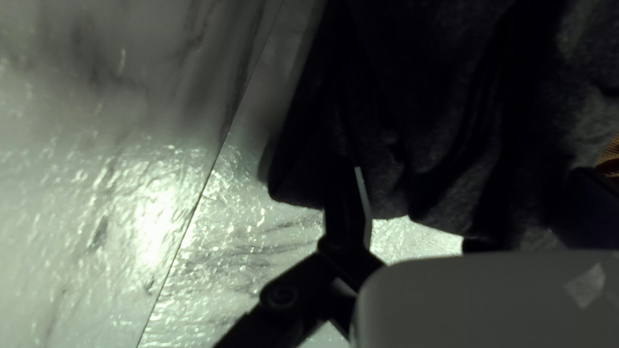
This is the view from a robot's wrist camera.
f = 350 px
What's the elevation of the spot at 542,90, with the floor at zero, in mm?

66 mm

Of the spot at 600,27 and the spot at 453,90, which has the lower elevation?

the spot at 453,90

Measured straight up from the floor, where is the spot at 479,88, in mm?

49 mm

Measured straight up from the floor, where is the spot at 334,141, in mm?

17 mm

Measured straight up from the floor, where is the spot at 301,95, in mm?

0 mm

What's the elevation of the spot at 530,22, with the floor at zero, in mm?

55 mm

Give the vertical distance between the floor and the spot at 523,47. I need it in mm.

56 mm

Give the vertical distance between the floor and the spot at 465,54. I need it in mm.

44 mm

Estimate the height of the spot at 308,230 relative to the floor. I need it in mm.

0 mm

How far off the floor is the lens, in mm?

117 mm

